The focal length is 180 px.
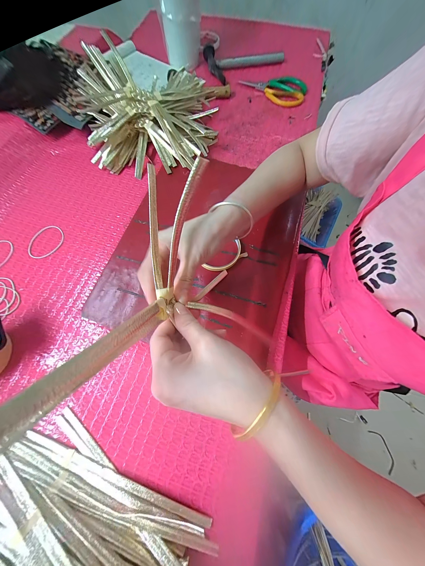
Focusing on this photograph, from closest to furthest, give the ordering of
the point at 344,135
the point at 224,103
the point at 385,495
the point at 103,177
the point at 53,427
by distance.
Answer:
1. the point at 385,495
2. the point at 344,135
3. the point at 53,427
4. the point at 103,177
5. the point at 224,103

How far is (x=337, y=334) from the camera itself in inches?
10.83

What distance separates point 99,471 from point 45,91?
75.5 cm

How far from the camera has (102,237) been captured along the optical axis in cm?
36.9

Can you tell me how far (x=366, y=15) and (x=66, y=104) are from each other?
1.381m

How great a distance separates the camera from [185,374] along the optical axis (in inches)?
4.72

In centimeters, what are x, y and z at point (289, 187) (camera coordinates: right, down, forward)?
(11.5, -14.3, 27.3)

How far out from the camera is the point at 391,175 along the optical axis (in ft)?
0.642

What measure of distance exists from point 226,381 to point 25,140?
26.13 inches

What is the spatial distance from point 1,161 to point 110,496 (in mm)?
649

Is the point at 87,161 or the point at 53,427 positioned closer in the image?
the point at 53,427

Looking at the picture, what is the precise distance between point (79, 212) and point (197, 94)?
1.213ft

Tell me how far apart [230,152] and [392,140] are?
33.4 centimetres

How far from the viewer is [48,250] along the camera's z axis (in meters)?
0.362

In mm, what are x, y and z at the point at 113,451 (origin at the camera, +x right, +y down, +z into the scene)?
(-139, 238, 259)

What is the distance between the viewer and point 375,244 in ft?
0.651

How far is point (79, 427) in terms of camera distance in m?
0.268

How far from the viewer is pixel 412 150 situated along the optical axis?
169mm

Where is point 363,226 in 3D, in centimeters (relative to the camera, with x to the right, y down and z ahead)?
(17.2, -6.5, 20.9)

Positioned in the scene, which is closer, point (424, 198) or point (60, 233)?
point (424, 198)

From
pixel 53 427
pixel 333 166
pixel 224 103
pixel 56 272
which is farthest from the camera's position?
pixel 224 103

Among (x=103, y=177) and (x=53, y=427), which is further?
(x=103, y=177)

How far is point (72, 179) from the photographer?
0.420 metres
